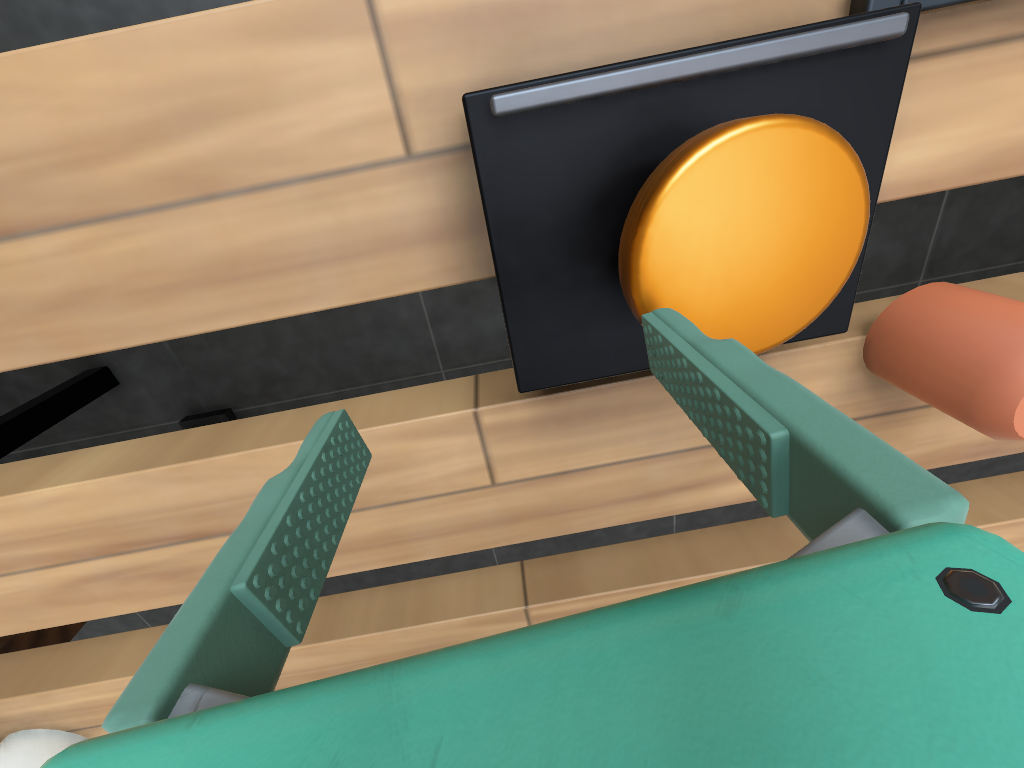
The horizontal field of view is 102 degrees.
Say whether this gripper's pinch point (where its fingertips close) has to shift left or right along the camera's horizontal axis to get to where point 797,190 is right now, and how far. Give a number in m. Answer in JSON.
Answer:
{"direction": "right", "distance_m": 0.093}

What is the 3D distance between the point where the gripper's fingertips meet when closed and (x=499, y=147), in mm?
95

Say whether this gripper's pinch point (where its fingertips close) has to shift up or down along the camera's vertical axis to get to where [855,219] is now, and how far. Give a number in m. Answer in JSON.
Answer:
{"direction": "up", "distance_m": 0.055}

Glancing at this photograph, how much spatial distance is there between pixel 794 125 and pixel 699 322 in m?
0.061

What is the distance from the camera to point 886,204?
935mm

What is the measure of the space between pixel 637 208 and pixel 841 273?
0.244ft

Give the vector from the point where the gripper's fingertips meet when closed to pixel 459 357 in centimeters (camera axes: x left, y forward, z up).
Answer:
(12.5, 89.0, 6.8)

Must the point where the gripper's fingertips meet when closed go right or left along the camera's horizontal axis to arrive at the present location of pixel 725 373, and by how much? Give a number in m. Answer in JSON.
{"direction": "right", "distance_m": 0.053}

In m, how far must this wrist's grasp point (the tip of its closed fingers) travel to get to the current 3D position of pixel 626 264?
0.062

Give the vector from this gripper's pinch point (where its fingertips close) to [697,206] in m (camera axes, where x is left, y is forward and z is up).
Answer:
(-0.062, -0.016, 0.057)

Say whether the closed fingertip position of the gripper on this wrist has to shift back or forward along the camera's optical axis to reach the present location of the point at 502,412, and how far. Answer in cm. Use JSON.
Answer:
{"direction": "forward", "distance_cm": 12.6}

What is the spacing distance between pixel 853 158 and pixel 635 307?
0.248ft

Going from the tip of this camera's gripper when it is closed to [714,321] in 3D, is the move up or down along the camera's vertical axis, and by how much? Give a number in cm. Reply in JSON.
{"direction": "up", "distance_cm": 2.4}

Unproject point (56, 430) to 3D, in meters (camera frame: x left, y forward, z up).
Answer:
(1.144, 1.051, -0.117)

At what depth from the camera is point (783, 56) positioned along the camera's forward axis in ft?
0.489

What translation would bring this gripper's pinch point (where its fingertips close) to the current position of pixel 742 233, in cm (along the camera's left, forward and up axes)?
(-7.9, -1.2, 5.0)

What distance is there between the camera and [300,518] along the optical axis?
0.349ft

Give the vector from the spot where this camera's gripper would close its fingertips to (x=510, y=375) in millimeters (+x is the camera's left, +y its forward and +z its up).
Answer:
(-4, 155, 8)

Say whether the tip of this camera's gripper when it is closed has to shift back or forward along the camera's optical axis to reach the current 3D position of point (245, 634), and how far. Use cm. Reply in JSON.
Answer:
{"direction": "back", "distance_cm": 6.1}

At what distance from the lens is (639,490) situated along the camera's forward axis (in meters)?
0.313
